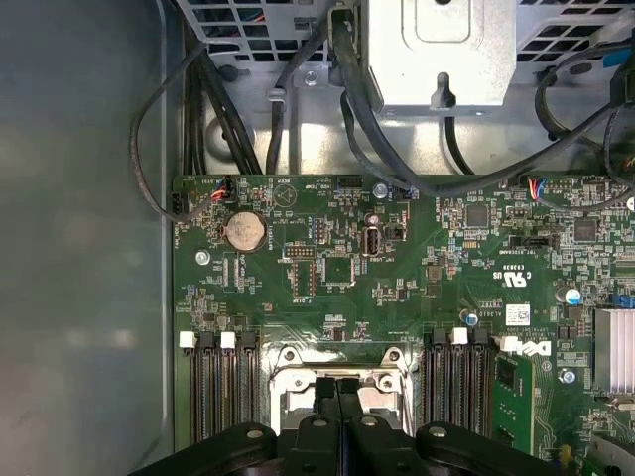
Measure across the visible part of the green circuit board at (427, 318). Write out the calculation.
Physical size ≈ 22.4 cm
Edge pixels: (175, 313), (591, 322)
Size in pixels = √((591 − 175)² + (322 − 313)²) = 416 px
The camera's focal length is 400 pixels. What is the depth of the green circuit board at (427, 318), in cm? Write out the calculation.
Depth = focal length × physical size / size in pixels = 400 × 22.4 / 416 = 21.5 cm
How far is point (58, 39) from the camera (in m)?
0.122
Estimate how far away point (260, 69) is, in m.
0.224
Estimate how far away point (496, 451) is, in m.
0.097
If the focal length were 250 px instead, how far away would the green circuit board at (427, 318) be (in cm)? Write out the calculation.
Depth = focal length × physical size / size in pixels = 250 × 22.4 / 416 = 13.5 cm
